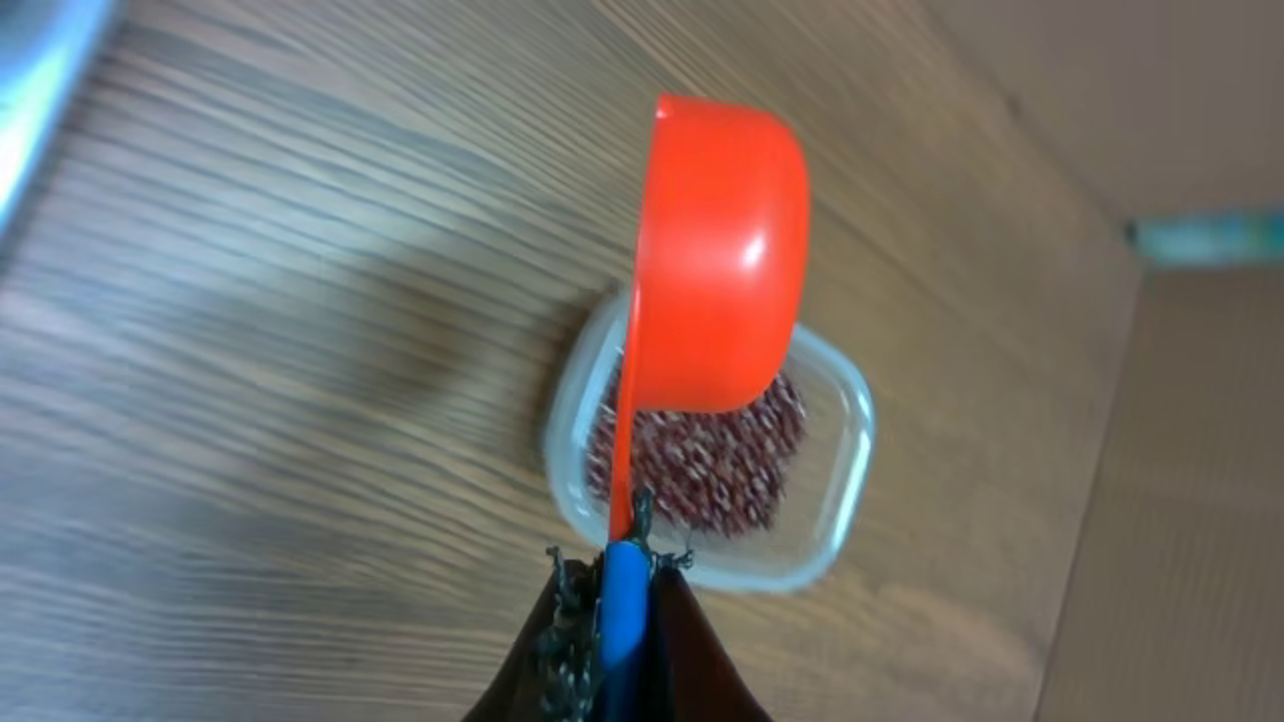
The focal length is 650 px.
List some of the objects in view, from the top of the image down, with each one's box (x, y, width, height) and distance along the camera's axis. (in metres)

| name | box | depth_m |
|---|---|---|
| teal object | [1134, 213, 150, 56] | 0.559 |
| clear plastic container | [544, 295, 331, 297] | 0.321 |
| dark red beans | [586, 373, 221, 164] | 0.334 |

